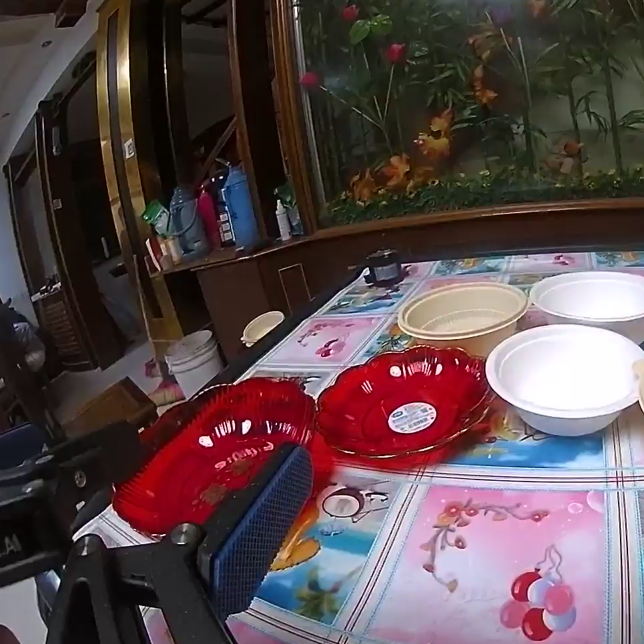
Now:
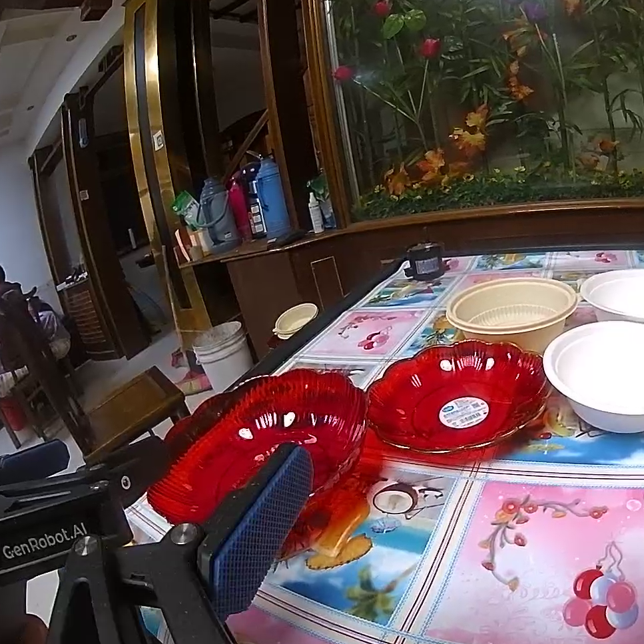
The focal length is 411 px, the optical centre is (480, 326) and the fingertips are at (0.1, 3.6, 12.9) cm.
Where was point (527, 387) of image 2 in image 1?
[474, 391]
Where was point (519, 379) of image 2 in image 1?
[467, 384]
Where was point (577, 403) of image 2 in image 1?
[518, 408]
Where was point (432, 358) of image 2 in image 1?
[383, 365]
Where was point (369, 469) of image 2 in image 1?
[320, 474]
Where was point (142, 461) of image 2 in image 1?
[101, 456]
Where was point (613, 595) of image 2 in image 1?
[551, 597]
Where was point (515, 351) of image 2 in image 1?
[463, 357]
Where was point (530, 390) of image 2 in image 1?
[477, 395]
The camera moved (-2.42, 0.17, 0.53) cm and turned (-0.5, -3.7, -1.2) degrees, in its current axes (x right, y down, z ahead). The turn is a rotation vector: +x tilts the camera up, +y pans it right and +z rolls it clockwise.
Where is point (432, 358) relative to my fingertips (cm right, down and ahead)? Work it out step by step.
Same point in image 1: (383, 365)
Lens distortion: too large to triangulate
Depth ≈ 39.4 cm
Right of the camera = (x − centre x) × depth ÷ focal length = (432 − 480) × 39.4 ÷ 411 = -4.6 cm
Down from the camera = (y − centre y) × depth ÷ focal length = (358 − 326) × 39.4 ÷ 411 = 3.1 cm
Offset = (right, down, depth) − fingertips = (-4.6, 3.1, 39.4) − (0.1, 3.6, 12.9) = (-4.7, -0.5, 26.5) cm
Between the fingers? no
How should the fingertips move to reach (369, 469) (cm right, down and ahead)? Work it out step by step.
Same point in image 1: (320, 474)
Lens distortion: too large to triangulate
Depth ≈ 29.6 cm
Right of the camera ≈ -8.6 cm
Down from the camera ≈ 11.1 cm
Offset = (right, down, depth) − fingertips = (-8.6, 11.1, 29.6) − (0.1, 3.6, 12.9) = (-8.7, 7.5, 16.7) cm
Between the fingers? no
